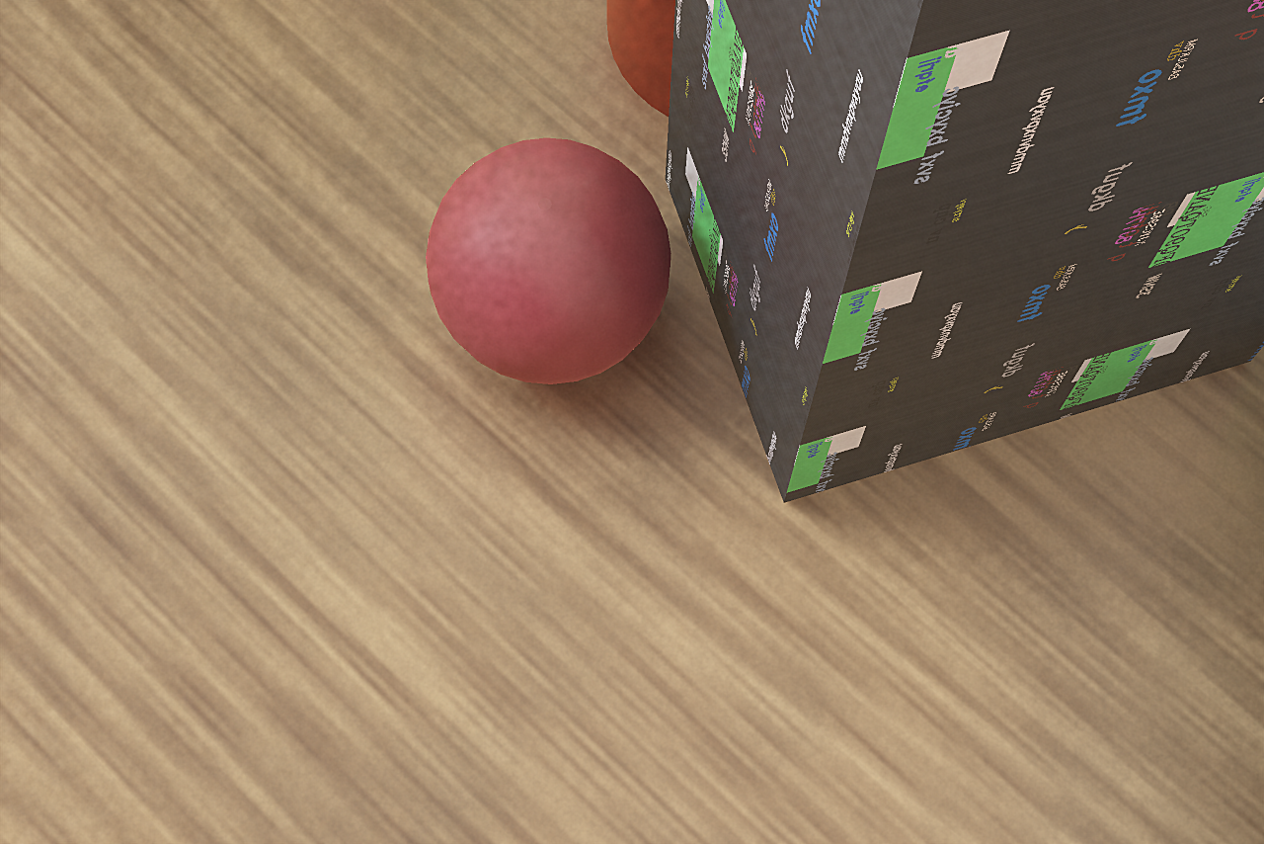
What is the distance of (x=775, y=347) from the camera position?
0.909ft

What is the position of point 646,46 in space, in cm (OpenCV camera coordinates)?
(0.2, -6.5, 31.8)

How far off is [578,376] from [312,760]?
74mm

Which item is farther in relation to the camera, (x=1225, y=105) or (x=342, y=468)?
(x=342, y=468)

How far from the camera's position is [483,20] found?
340 mm

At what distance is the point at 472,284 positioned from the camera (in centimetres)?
28.5

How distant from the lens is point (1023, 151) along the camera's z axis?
8.18 inches

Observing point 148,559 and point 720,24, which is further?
point 148,559

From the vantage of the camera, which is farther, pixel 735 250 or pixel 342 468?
pixel 342 468

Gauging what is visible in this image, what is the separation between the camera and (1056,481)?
309 millimetres

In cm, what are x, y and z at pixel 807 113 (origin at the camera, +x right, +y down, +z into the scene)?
(2.1, -3.7, 22.1)

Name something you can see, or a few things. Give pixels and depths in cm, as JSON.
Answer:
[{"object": "ball", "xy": [548, 261], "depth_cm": 28.0}]

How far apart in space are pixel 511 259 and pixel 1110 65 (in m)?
0.111

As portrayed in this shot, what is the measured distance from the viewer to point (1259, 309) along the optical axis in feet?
0.953

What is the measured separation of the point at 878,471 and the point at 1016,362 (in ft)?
0.127

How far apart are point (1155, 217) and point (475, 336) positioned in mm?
106

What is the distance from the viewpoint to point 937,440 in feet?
0.986

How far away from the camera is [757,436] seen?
1.021ft
